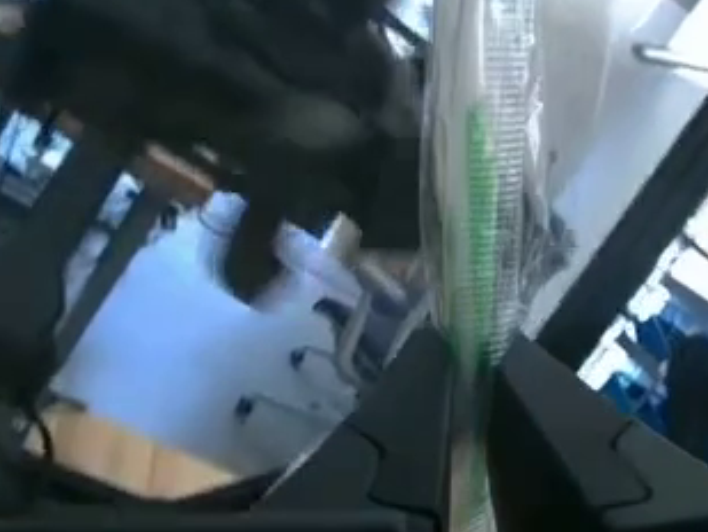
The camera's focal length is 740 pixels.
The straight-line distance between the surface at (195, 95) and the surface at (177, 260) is 3.45 m.
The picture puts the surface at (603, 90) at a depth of 4.23 m.
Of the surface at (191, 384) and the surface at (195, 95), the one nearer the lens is the surface at (195, 95).
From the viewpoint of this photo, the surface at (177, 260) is 3.62 m away.
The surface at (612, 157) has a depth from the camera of 4.25 m.
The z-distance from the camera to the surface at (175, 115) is 0.26 m.
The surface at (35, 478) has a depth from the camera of 0.58 m.
